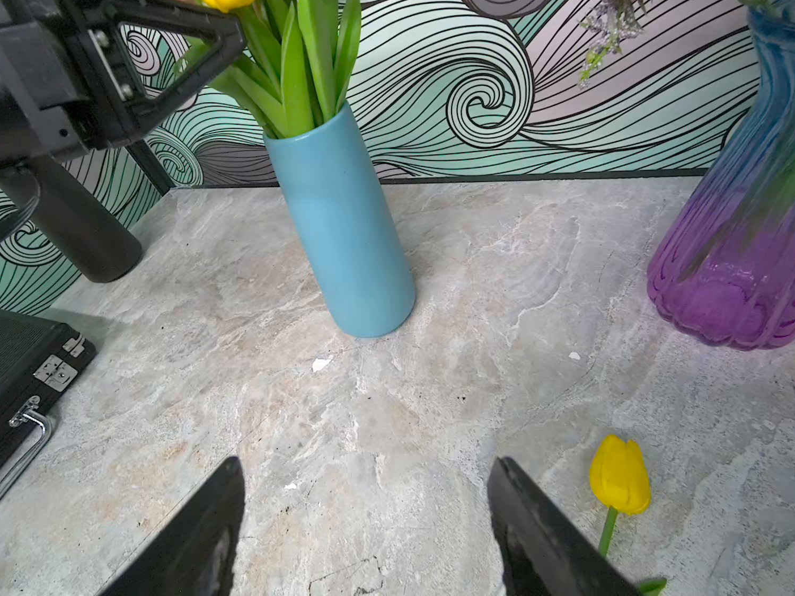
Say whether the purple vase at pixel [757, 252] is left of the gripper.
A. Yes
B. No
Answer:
B. No
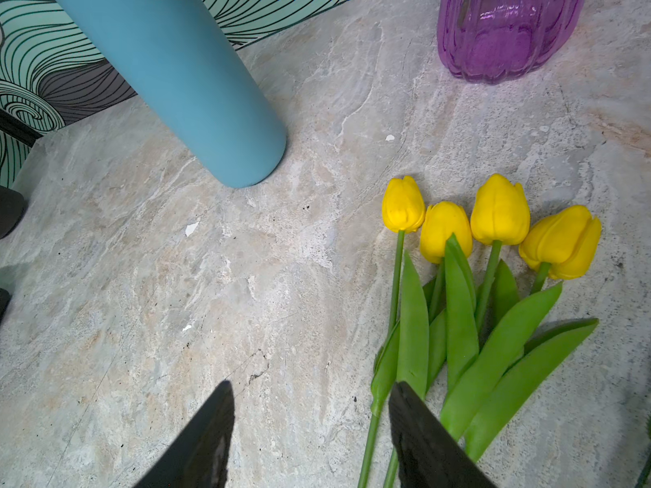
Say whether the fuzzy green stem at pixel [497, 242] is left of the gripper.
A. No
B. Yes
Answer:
A. No
